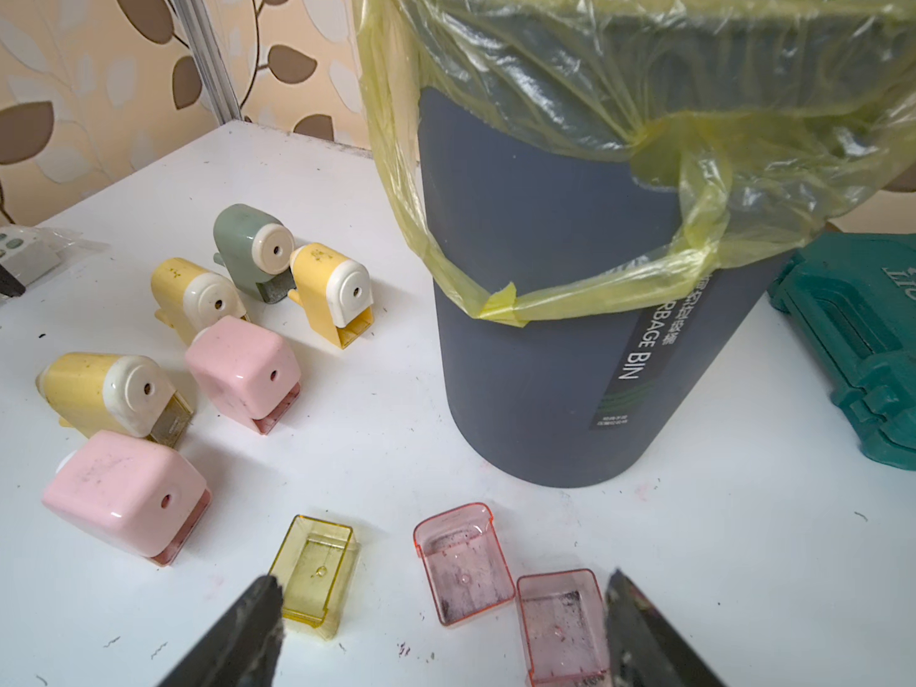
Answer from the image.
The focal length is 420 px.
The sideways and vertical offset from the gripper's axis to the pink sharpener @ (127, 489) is 20 cm left and 9 cm down.
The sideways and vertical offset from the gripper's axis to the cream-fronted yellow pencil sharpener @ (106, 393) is 24 cm left and 6 cm down.
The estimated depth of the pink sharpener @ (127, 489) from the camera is 26 cm.
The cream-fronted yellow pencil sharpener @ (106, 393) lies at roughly 30 cm from the camera.
